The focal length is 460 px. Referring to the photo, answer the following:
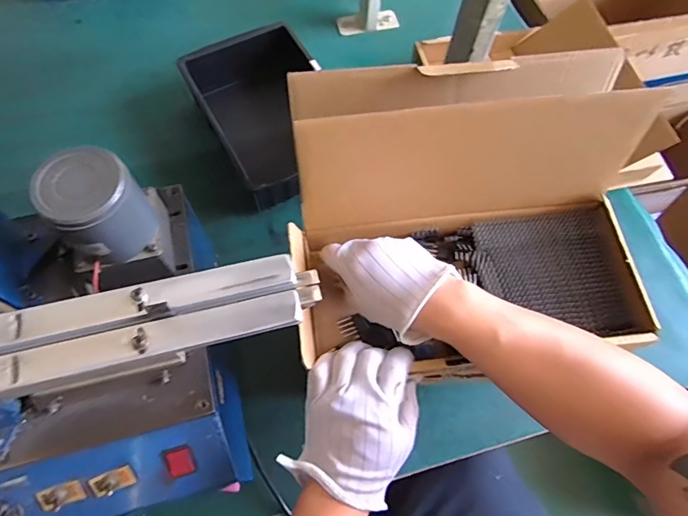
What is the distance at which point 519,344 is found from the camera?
0.381m

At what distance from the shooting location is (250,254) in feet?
2.346

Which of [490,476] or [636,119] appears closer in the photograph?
[636,119]

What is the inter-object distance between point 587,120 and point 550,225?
0.123m

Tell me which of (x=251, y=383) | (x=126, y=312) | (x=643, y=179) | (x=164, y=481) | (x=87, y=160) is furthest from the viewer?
(x=643, y=179)

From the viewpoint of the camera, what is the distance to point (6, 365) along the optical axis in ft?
1.044

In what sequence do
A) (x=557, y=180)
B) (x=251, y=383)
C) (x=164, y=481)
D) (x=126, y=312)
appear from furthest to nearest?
(x=251, y=383) > (x=557, y=180) > (x=164, y=481) > (x=126, y=312)

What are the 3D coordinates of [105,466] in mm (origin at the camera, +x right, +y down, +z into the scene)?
(-222, 194, 432)

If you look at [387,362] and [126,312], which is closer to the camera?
[126,312]

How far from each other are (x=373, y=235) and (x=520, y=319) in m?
0.177

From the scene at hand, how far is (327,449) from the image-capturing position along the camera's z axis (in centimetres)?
40.4

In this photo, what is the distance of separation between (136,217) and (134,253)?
0.037m

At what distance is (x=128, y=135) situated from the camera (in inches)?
31.49

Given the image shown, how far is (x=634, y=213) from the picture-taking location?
769mm

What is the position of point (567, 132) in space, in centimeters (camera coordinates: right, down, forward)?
(21.7, -12.2, 45.0)

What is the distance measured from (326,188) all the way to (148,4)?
0.706 meters

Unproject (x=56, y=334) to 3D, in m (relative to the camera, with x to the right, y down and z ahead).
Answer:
(-0.204, 0.054, 0.329)

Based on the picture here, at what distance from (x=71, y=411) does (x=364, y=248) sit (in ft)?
1.008

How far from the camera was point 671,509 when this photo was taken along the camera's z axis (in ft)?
1.093

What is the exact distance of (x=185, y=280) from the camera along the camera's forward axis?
13.54 inches

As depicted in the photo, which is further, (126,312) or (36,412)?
(36,412)

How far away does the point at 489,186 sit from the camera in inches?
19.21

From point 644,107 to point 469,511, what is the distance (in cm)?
53.7
